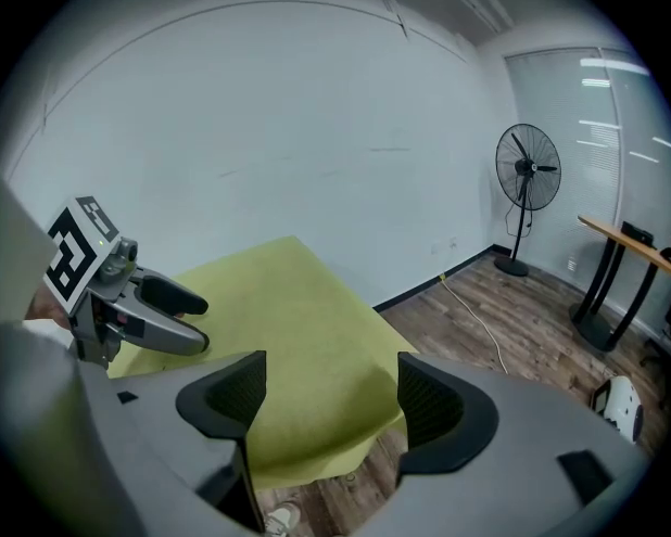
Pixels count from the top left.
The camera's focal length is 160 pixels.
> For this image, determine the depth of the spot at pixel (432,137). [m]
0.815 m
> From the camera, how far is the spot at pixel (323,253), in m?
0.845 m
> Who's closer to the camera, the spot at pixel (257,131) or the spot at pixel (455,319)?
the spot at pixel (257,131)
